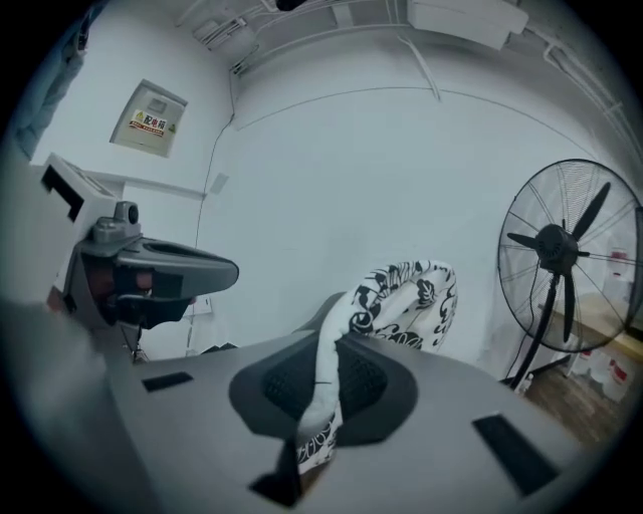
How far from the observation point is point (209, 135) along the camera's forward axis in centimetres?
95.4

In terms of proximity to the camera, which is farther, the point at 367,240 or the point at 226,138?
the point at 226,138

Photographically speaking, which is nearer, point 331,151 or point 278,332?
point 331,151

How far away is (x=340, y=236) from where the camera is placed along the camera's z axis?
2.795ft

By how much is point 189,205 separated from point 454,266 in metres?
1.908

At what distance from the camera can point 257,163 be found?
101.6 centimetres

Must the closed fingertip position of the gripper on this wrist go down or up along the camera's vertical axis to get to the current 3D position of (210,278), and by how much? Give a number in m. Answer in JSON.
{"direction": "up", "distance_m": 0.035}

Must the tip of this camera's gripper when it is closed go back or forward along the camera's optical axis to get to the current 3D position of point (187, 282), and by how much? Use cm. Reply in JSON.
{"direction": "back", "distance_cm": 1.8}

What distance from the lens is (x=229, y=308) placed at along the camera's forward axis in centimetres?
116.1

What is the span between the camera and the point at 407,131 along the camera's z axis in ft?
2.273

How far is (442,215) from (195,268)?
0.956 metres

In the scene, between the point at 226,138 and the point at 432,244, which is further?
the point at 226,138

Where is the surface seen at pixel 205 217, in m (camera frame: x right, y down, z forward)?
(-1.071, -0.347, 1.132)

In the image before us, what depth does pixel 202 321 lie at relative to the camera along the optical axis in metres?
1.052

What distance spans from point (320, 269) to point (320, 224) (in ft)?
0.880

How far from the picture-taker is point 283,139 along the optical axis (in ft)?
3.094

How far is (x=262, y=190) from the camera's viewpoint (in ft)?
3.297

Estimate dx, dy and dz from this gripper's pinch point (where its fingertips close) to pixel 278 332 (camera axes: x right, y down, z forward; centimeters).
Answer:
(-33.0, 50.9, 90.7)

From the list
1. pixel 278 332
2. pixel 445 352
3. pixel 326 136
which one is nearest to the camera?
pixel 445 352

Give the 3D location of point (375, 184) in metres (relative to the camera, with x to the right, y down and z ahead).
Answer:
(0.281, -0.402, 0.778)

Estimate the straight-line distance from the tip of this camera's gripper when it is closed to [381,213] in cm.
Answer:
79.3

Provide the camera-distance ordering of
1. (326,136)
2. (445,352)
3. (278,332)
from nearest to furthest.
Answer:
(445,352)
(326,136)
(278,332)

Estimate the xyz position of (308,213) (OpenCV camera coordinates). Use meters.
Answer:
(-0.098, -0.261, 0.903)

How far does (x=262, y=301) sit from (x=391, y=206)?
1051mm

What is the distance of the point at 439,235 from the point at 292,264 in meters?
0.866

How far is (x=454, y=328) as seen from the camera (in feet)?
2.159

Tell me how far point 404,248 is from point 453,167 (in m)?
0.570
